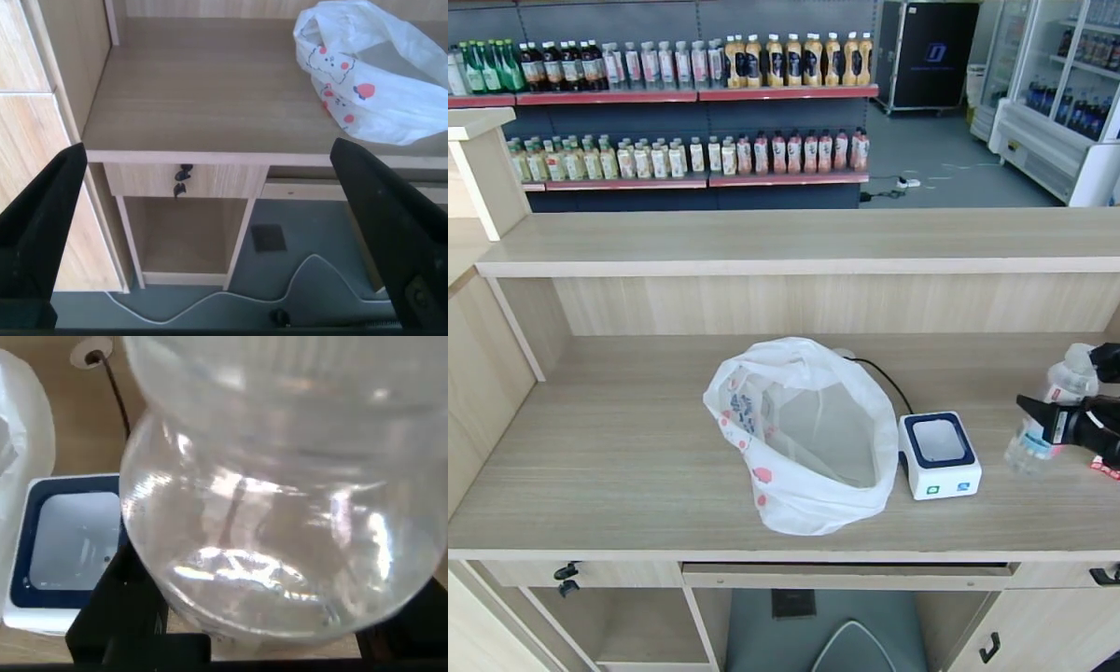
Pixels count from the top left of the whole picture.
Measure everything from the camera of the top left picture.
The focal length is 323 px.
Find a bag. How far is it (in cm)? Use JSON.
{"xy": [382, 72], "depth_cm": 49.4}
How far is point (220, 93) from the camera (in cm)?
61.9
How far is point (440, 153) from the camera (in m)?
0.528
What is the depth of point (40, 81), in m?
0.423
